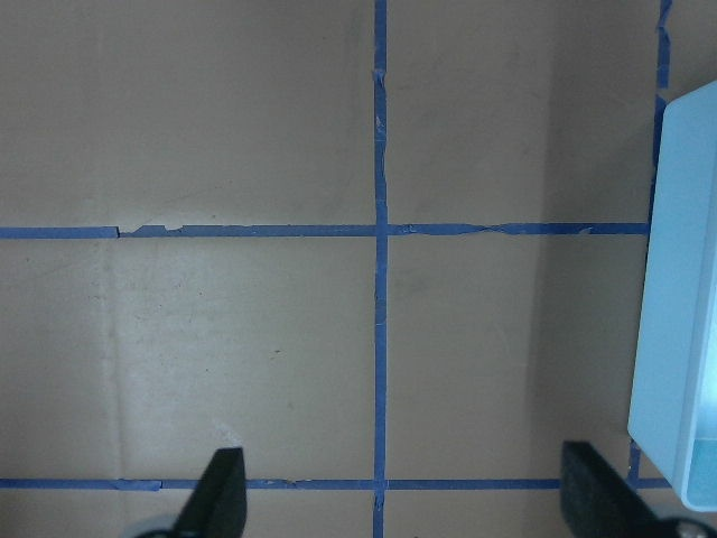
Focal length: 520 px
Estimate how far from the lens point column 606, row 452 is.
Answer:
0.48 metres.
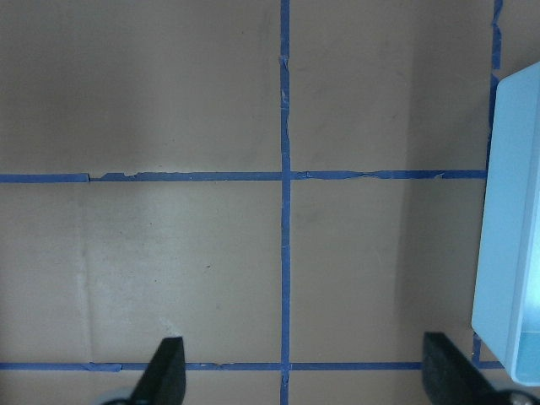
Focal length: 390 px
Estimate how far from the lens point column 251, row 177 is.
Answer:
0.46 metres.
